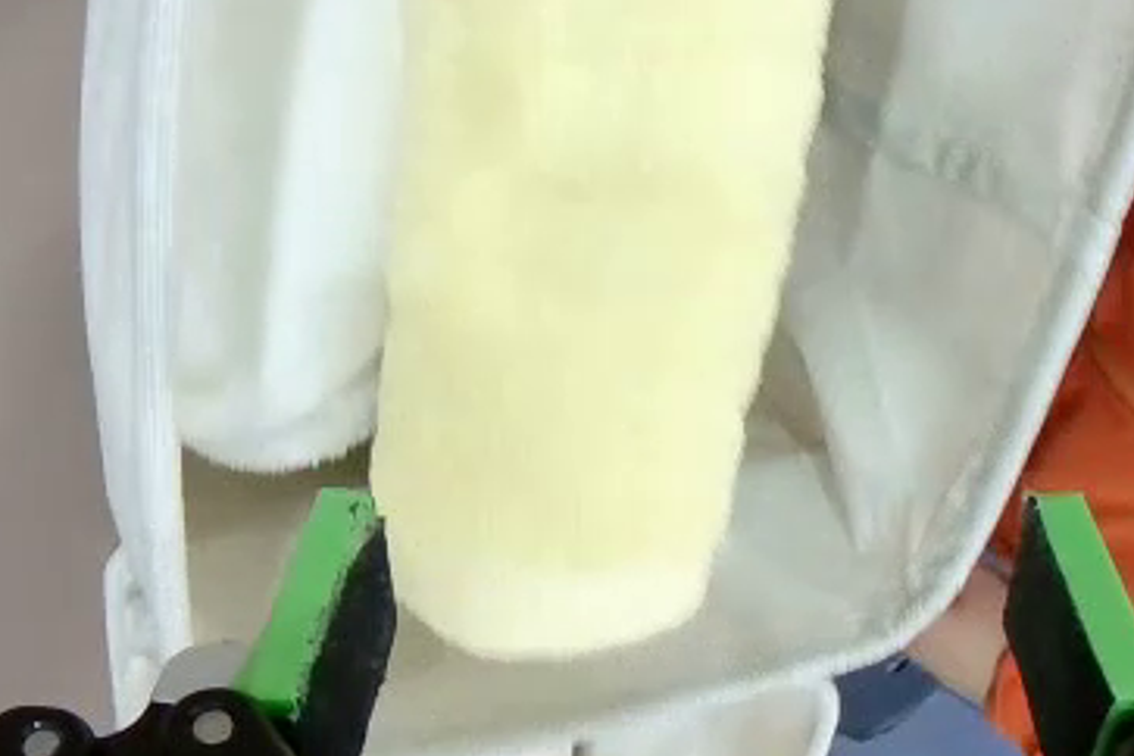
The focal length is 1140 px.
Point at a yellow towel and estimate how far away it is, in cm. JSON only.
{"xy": [632, 98], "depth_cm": 18.3}
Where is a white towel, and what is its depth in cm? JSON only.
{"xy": [288, 285], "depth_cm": 21.5}
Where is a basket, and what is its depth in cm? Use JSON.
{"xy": [1004, 35], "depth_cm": 28.6}
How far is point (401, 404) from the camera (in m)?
0.212
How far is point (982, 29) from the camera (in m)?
0.292
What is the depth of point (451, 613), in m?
0.215
